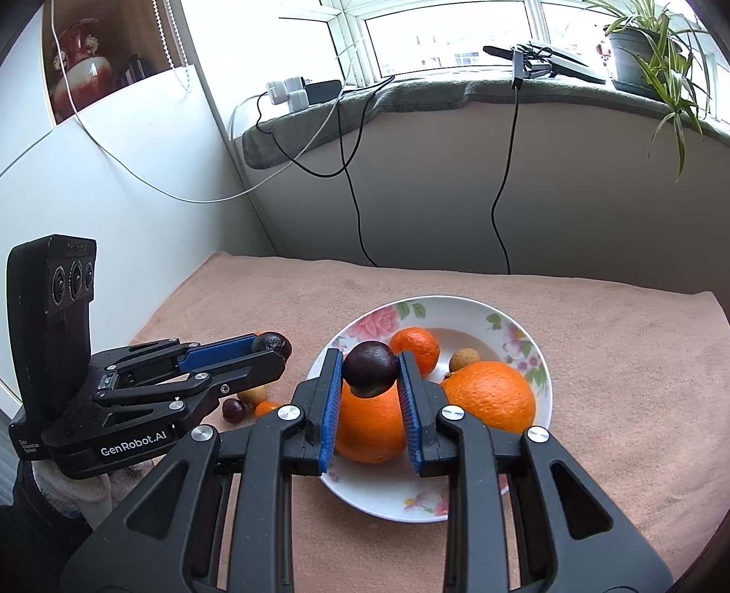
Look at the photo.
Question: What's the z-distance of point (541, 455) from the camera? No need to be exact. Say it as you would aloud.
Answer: Six centimetres

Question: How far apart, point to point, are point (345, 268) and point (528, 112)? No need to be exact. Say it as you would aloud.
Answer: Thirty-one centimetres

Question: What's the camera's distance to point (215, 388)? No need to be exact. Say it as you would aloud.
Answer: Twelve centimetres

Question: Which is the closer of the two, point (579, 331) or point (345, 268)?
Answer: Point (579, 331)

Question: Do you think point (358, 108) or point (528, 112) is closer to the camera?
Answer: Point (528, 112)

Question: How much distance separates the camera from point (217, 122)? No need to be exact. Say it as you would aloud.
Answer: Forty-five centimetres

